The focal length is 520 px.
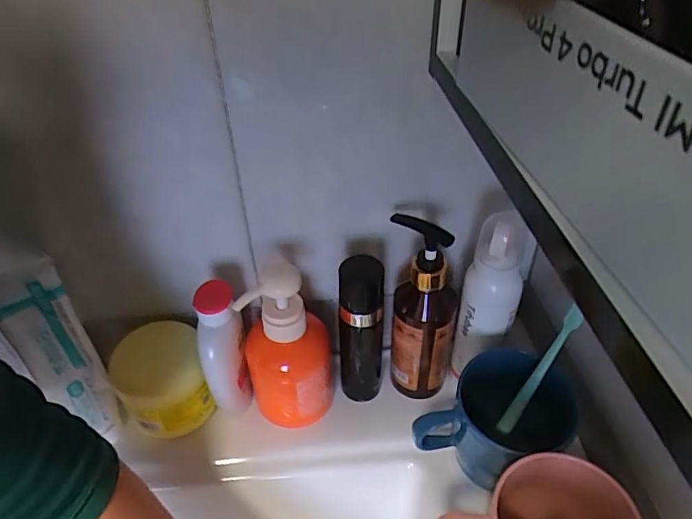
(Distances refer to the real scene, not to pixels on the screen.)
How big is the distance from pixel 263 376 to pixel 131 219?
16.9cm

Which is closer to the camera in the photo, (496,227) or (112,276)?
(496,227)

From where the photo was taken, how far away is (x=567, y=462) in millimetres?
339

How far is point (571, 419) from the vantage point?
1.298ft

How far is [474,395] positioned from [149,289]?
0.948 ft

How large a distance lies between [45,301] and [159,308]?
11.2 cm

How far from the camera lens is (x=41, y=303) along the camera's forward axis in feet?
1.215

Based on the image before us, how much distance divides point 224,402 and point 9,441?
0.219 m

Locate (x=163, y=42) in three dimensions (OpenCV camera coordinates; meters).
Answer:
(-0.105, -0.124, 0.295)

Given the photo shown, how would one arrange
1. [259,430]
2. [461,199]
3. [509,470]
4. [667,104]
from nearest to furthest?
1. [667,104]
2. [509,470]
3. [461,199]
4. [259,430]

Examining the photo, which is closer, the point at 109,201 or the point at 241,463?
the point at 109,201

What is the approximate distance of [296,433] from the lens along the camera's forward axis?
1.548ft

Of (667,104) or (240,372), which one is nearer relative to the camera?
(667,104)

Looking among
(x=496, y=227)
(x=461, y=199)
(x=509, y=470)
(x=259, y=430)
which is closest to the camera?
(x=509, y=470)

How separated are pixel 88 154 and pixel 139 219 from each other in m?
0.065

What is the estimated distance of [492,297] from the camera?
40.6cm

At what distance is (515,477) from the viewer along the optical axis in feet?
1.156

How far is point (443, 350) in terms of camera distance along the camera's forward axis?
0.453 m

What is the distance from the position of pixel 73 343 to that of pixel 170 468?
14.1 centimetres

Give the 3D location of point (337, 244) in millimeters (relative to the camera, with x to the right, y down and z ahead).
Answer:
(-8, -13, 452)

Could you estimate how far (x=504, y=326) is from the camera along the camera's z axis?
41.9 cm

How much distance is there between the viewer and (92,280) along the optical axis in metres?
0.446

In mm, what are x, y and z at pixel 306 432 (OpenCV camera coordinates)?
(-37, 157, 474)
